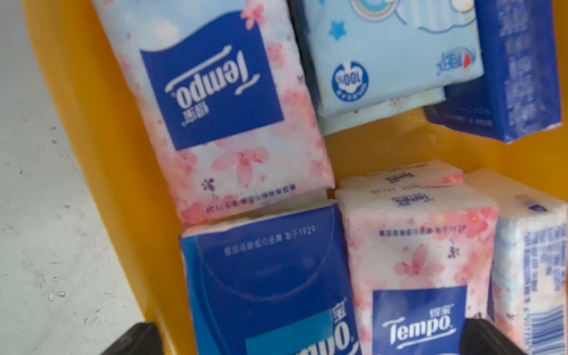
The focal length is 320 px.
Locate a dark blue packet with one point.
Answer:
[274,310]

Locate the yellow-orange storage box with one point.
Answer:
[61,63]

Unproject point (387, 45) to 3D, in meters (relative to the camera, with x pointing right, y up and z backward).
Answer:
(0.029, 0.034, -0.086)

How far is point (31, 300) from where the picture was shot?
165 mm

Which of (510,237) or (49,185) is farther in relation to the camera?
(49,185)

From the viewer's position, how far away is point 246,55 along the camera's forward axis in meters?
0.085

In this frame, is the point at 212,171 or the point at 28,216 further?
the point at 28,216

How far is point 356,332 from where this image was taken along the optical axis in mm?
101

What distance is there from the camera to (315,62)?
8.7 cm

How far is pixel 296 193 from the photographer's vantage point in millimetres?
95

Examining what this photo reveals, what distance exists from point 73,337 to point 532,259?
0.209 metres

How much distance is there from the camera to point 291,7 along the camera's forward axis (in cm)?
9.0

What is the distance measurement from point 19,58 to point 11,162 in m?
0.042

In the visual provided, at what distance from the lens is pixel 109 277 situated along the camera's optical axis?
16.4 cm

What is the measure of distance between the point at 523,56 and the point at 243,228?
95 millimetres

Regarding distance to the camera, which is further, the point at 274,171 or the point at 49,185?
the point at 49,185

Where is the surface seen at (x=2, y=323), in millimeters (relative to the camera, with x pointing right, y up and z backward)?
(-137, -66, -168)

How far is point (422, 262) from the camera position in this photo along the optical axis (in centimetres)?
10.5
